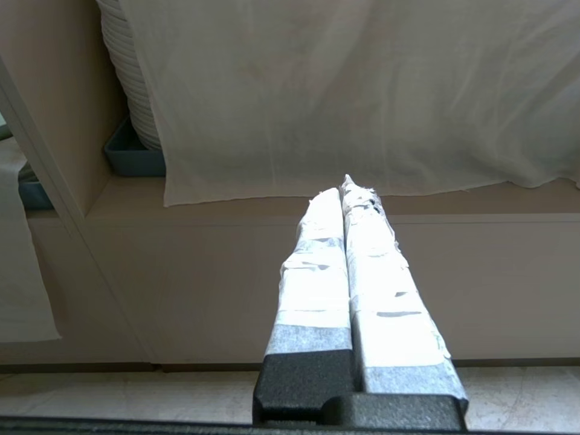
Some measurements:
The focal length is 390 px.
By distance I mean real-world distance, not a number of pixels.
Checking: how far is the point at (90, 397) from the point at (414, 139)?
Approximately 28.7 in.
Depth ordering question: the point at (577, 106) in front of the point at (486, 373) relative to the camera? Reply YES or NO.
YES
Determine the distance from the point at (203, 241) to the point at (297, 23).
roughly 11.0 in
